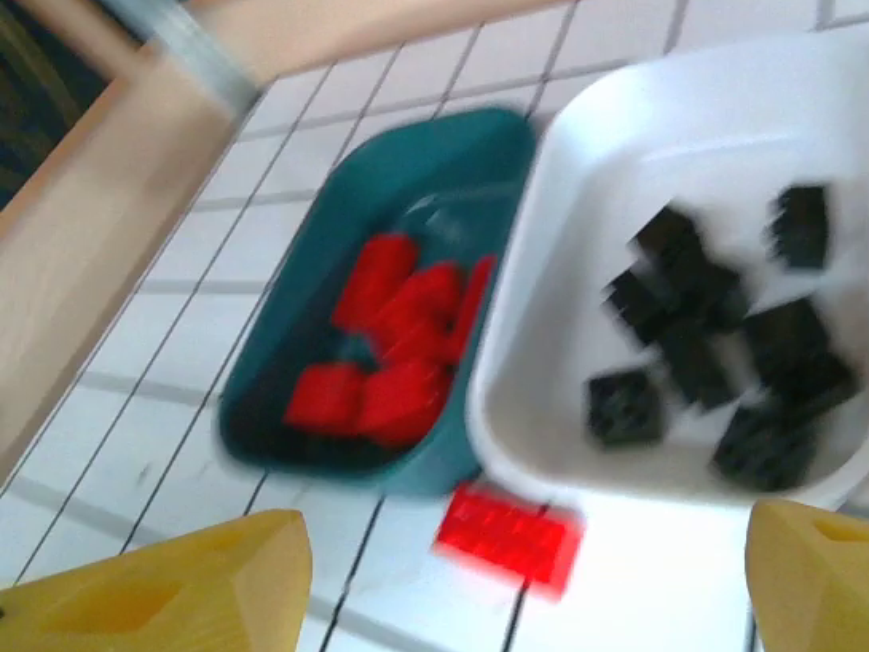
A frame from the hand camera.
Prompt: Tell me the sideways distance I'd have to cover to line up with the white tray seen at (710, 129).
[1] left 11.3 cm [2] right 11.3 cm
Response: 2

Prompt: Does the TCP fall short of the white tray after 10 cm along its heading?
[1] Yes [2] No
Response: 1

